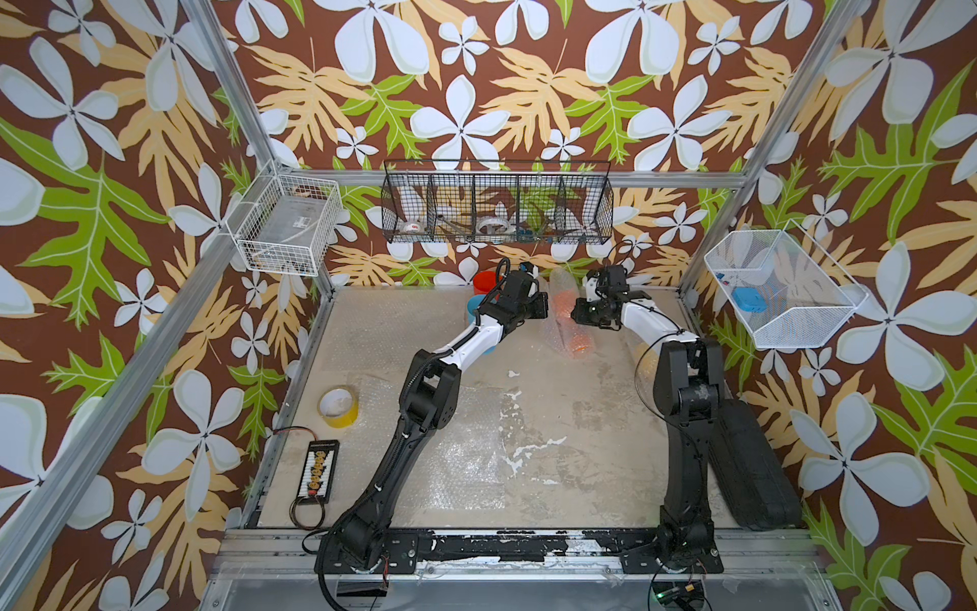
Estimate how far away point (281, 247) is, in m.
0.771
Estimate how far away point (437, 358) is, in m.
0.676
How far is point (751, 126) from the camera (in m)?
0.873
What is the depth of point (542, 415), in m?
0.947
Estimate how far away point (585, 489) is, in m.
0.839
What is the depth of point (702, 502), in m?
0.649
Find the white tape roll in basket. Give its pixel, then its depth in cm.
(492, 220), 100.0 cm
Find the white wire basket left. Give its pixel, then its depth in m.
(287, 223), 0.875 m
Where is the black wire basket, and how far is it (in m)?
(448, 201), 1.019 m
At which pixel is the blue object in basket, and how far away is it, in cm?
(750, 299), 83.4 cm
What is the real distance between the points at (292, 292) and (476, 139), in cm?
65.7
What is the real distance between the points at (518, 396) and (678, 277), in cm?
70.4
